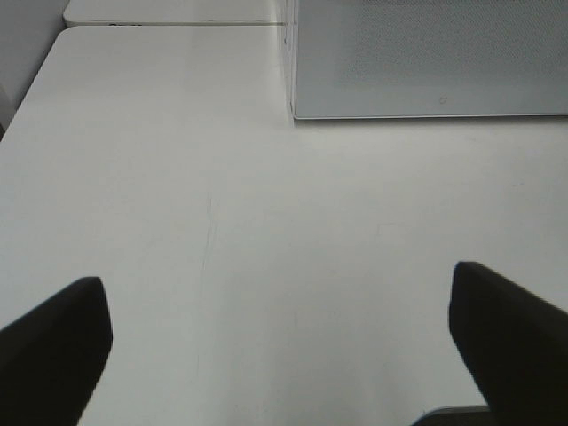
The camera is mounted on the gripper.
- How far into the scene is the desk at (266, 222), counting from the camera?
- 0.45 m
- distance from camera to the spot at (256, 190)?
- 0.48 m
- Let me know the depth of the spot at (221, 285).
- 0.40 m
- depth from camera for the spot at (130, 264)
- 0.42 m
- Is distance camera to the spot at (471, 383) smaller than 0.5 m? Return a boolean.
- True
